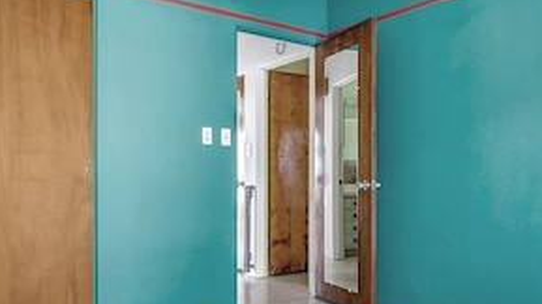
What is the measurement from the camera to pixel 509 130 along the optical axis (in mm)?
3294

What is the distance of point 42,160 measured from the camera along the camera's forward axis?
10.9ft

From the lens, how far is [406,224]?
13.0 ft

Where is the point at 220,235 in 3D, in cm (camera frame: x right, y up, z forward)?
(-38, -64, 401)

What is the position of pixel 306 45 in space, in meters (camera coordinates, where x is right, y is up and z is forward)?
(0.33, 0.95, 4.78)

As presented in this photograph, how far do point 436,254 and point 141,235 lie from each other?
2.09 meters

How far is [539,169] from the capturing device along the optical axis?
3.12 meters

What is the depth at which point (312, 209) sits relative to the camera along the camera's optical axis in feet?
15.0

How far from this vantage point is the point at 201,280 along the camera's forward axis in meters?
3.88

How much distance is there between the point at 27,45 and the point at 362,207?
2.53m

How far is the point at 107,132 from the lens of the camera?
3.53 m

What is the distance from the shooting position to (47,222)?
3309mm

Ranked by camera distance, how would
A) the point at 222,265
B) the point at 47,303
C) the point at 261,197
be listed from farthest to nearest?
the point at 261,197, the point at 222,265, the point at 47,303

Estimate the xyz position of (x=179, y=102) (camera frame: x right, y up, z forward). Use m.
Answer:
(-0.66, 0.35, 3.85)

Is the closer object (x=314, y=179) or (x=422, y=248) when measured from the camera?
(x=422, y=248)

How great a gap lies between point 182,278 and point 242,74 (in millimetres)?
2803

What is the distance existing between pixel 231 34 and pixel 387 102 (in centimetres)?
132

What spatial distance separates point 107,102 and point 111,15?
0.58 m

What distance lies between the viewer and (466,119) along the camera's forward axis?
3553mm

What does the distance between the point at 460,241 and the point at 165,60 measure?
241 centimetres

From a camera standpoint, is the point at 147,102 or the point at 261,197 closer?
the point at 147,102

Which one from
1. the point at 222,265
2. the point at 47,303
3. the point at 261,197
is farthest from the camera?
the point at 261,197

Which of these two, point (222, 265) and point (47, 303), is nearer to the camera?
point (47, 303)
